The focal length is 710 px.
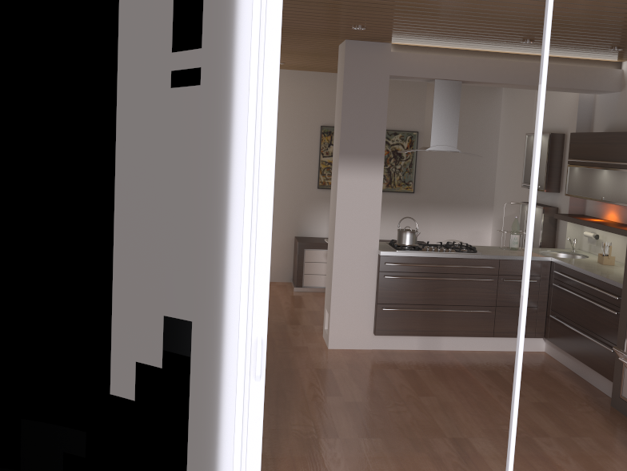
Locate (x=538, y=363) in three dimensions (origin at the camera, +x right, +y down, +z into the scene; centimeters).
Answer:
(199, 112, 621)

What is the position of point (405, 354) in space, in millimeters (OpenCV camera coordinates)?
(813, 1052, 6287)

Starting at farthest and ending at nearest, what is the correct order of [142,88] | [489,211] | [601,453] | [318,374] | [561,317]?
[489,211] → [561,317] → [318,374] → [601,453] → [142,88]

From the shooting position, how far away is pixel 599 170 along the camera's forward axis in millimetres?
6061

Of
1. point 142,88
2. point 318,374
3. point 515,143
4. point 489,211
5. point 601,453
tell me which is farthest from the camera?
point 489,211

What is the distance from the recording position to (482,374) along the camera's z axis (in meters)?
5.83

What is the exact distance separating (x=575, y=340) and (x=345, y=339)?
1967mm

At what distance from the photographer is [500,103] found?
920 centimetres

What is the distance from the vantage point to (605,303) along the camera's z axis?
543 centimetres

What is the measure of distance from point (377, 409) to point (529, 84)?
3.21m

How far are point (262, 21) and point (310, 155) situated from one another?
6.45 m

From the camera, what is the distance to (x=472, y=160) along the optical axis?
365 inches

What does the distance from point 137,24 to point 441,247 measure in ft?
15.0

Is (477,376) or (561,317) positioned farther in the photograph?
(561,317)

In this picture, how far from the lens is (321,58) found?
24.3 feet

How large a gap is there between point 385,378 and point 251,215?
3.29m

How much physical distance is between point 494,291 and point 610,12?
9.37 ft

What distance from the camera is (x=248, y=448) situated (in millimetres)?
2806

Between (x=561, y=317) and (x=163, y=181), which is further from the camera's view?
(x=561, y=317)

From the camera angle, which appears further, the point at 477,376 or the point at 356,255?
the point at 356,255

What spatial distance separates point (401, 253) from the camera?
6.22 metres

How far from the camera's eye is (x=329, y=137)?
9013mm

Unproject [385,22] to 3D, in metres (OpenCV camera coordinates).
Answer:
(0.52, -1.53, 5.05)
